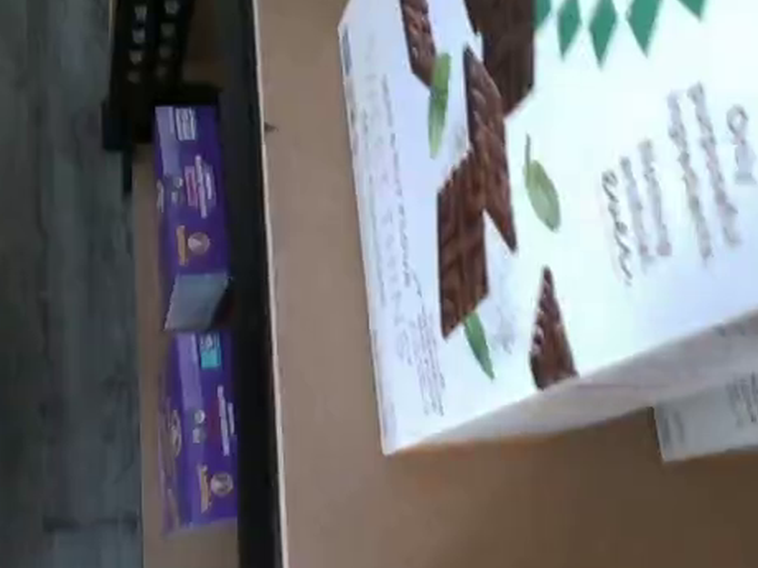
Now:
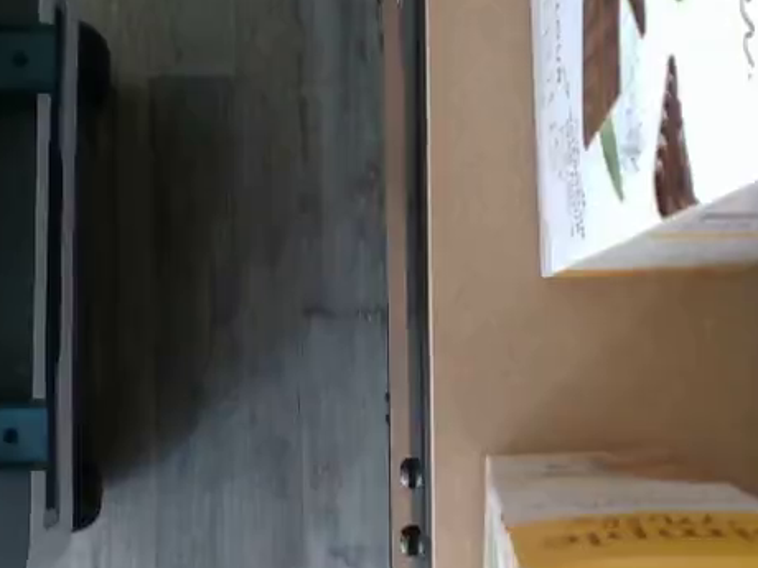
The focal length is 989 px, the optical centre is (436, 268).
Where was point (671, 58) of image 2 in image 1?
[546, 268]
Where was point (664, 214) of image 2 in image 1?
[541, 387]
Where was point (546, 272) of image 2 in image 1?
[389, 449]
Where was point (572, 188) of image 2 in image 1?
[427, 372]
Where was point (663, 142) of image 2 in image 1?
[539, 331]
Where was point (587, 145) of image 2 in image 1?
[446, 335]
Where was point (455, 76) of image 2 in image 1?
[298, 280]
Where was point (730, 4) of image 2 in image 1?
[604, 234]
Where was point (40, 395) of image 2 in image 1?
out of view
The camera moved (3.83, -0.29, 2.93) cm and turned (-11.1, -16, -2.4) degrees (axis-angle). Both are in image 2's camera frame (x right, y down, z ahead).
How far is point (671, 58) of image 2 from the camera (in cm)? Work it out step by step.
Same point in image 1: (546, 268)
Lens distortion: small
Corrected for the turn = (546, 268) rotated by (11.1, 16, 2.4) degrees = (853, 77)
Parallax in x = 853 - 671 = 182 px
Pixels from centre = 853 - 436 = 417 px
Depth = (focal length · move right - pixels from centre · move ahead) / parallax = (989 · 3.83 - 417 · 2.93) / 182 = (3787.87 - 1221.81) / 182 = 2566.06 / 182 = 14.1 cm
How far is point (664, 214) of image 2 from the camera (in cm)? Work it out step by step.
Same point in image 1: (541, 387)
Lens distortion: small
Corrected for the turn = (541, 387) rotated by (11.1, 16, 2.4) degrees = (835, 206)
Parallax in x = 835 - 664 = 171 px
Pixels from centre = 835 - 436 = 399 px
Depth = (focal length · move right - pixels from centre · move ahead) / parallax = (989 · 3.83 - 399 · 2.93) / 171 = (3787.87 - 1169.07) / 171 = 2618.8 / 171 = 15.3 cm
